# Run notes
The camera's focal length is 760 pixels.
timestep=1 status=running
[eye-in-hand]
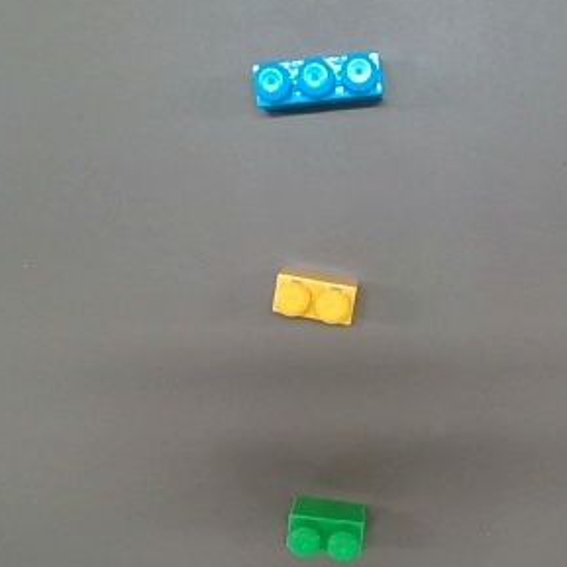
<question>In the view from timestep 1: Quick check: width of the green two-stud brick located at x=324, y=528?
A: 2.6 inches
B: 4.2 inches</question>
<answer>A</answer>
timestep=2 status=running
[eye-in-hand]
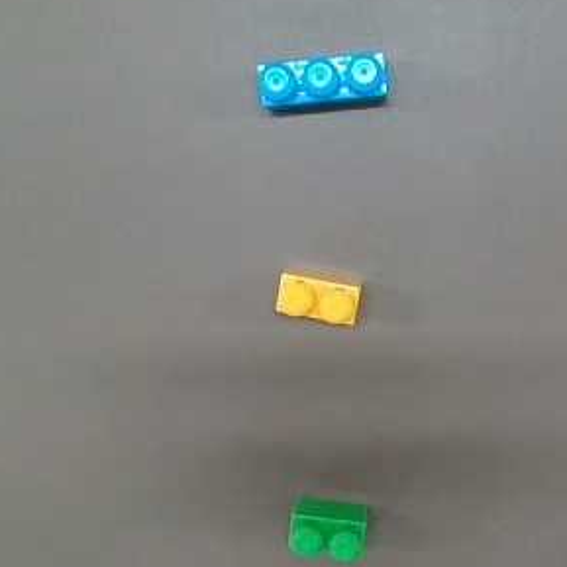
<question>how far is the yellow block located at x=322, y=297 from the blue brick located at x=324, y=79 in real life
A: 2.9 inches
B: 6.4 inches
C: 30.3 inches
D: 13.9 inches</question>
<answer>B</answer>
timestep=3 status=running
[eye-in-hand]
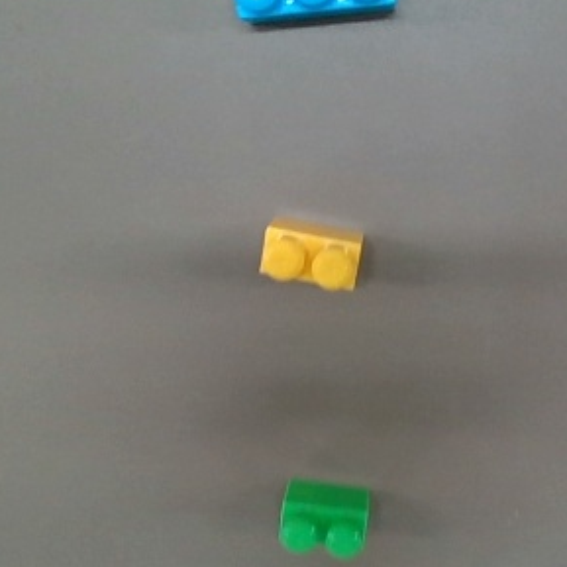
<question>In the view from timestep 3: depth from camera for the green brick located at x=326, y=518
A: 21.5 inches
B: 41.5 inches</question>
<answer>A</answer>
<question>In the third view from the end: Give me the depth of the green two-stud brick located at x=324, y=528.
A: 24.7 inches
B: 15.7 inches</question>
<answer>A</answer>
